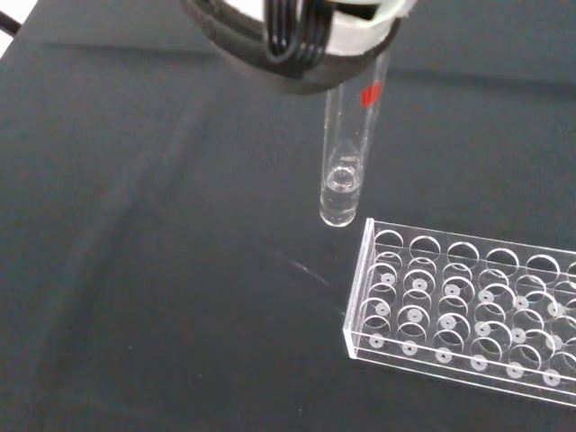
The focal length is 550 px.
How far away from the viewer does point x=233, y=248 sit? Answer: About 46.0 cm
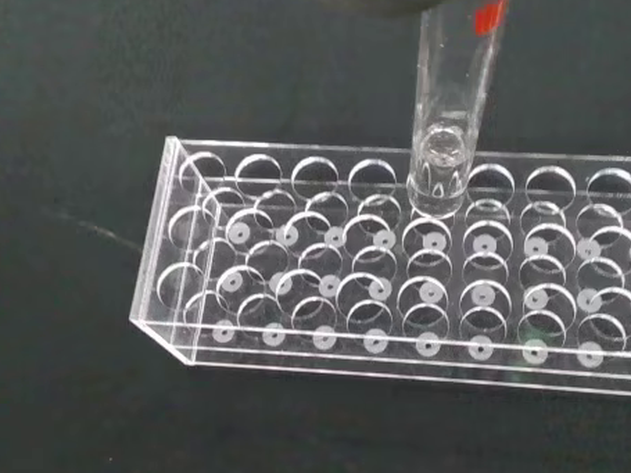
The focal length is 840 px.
How far away from the viewer does point x=481, y=376 sit? Answer: About 37.6 cm
